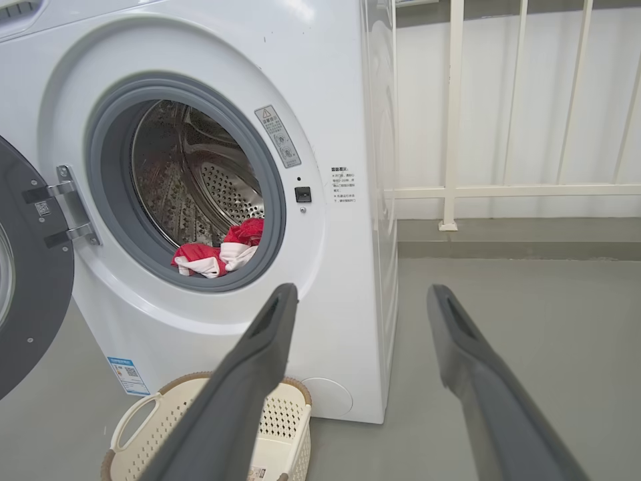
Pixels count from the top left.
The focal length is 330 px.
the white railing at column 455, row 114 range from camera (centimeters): 120
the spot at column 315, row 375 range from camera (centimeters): 59
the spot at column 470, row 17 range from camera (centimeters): 115
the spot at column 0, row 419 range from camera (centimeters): 78
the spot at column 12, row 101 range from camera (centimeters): 53
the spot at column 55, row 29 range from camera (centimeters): 47
